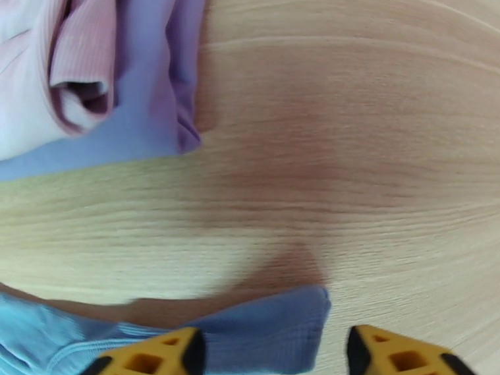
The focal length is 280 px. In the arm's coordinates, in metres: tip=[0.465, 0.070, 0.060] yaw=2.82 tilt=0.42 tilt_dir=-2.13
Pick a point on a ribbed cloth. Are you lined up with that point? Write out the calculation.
Ribbed cloth: at (269, 335)
Spot straight below the gripper: (270, 306)
Gap right in the image ≈ -0.001 m
Gap up in the image ≈ -0.012 m
Image right, in the arm's axes = (cos(yaw), sin(yaw)) = (cos(2.82), sin(2.82)) = (-0.949, 0.316)
Image up, in the arm's axes = (-sin(yaw), cos(yaw)) = (-0.316, -0.949)
Move = gap right · image right + gap up · image up = -0.001 · (-0.949, 0.316) + (-0.012) · (-0.316, -0.949) = (0.005, 0.011) m
New position = tip + move = (0.465, 0.070) + (0.005, 0.011) = (0.470, 0.081) m
Length of the move = √(0.005² + 0.011²) = 0.012 m
Lined up (within 0.02 m)? 0.012 < 0.02, so yes
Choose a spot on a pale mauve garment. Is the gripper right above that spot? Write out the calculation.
Pale mauve garment: at (55, 104)
Spot straight below the gripper: (270, 306)
Gap right in the image ≈ -0.075 m
Gap up in the image ≈ 0.085 m
Image right, in the arm's axes = (cos(yaw), sin(yaw)) = (cos(2.82), sin(2.82)) = (-0.949, 0.316)
Image up, in the arm's axes = (-sin(yaw), cos(yaw)) = (-0.316, -0.949)
Move = gap right · image right + gap up · image up = -0.075 · (-0.949, 0.316) + 0.085 · (-0.316, -0.949) = (0.044, -0.104) m
New position = tip + move = (0.465, 0.070) + (0.044, -0.104) = (0.509, -0.034) m
Length of the move = √(0.044² + (-0.104)²) = 0.113 m
Lined up (within 0.02 m)? 0.113 ≥ 0.02, so no
